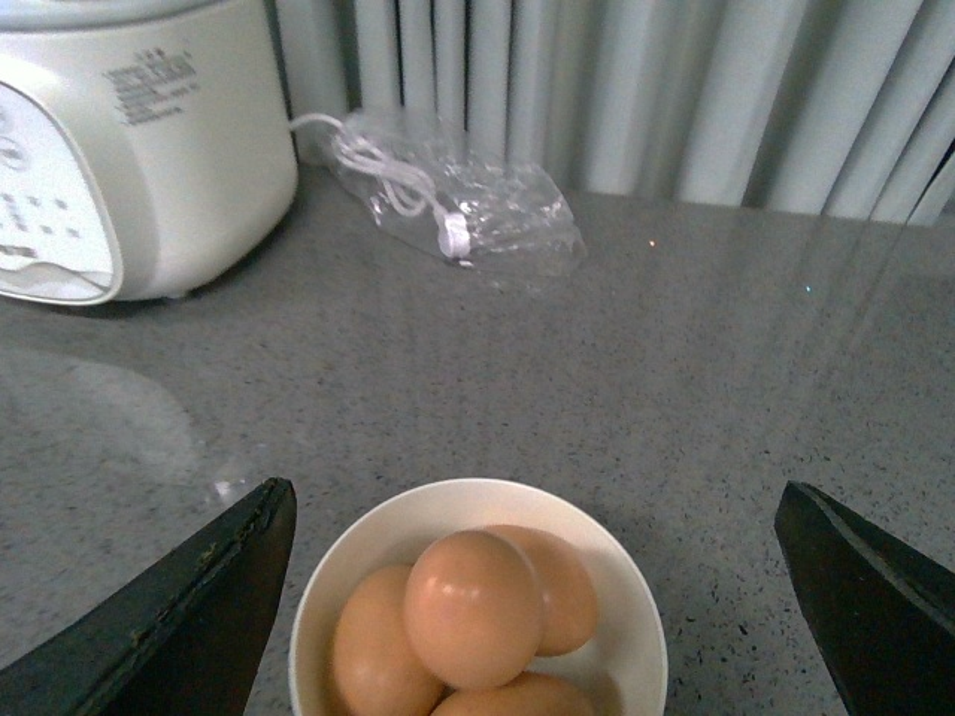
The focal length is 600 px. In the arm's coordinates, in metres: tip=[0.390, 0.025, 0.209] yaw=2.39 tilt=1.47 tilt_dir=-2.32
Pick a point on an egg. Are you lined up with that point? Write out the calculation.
Egg: at (473, 603)
Where the gripper would land if lowered vertically: below the picture
Offset right in the picture ≈ -0.009 m
Offset up in the picture ≈ 0.023 m
Picture right, in the arm's axes = (cos(yaw), sin(yaw)) = (cos(2.39), sin(2.39)) = (-0.731, 0.683)
Picture up, in the arm's axes = (-sin(yaw), cos(yaw)) = (-0.683, -0.731)
Move = offset right · picture right + offset up · picture up = -0.009 · (-0.731, 0.683) + 0.023 · (-0.683, -0.731) = (-0.009, -0.023) m
Goal = tip + move = (0.390, 0.025) + (-0.009, -0.023) = (0.381, 0.002) m
Length of the move = √((-0.009)² + (-0.023)²) = 0.025 m
Lined up (within 0.02 m)? 0.025 ≥ 0.02, so no
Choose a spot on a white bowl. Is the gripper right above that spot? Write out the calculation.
White bowl: at (348, 540)
Where the gripper would land if lowered vertically: below the picture
Offset right in the picture ≈ -0.054 m
Offset up in the picture ≈ 0.063 m
Picture right, in the arm's axes = (cos(yaw), sin(yaw)) = (cos(2.39), sin(2.39)) = (-0.731, 0.683)
Picture up, in the arm's axes = (-sin(yaw), cos(yaw)) = (-0.683, -0.731)
Move = offset right · picture right + offset up · picture up = -0.054 · (-0.731, 0.683) + 0.063 · (-0.683, -0.731) = (-0.004, -0.083) m
Goal = tip + move = (0.390, 0.025) + (-0.004, -0.083) = (0.386, -0.058) m
Length of the move = √((-0.004)² + (-0.083)²) = 0.083 m
Lined up (within 0.02 m)? 0.083 ≥ 0.02, so no
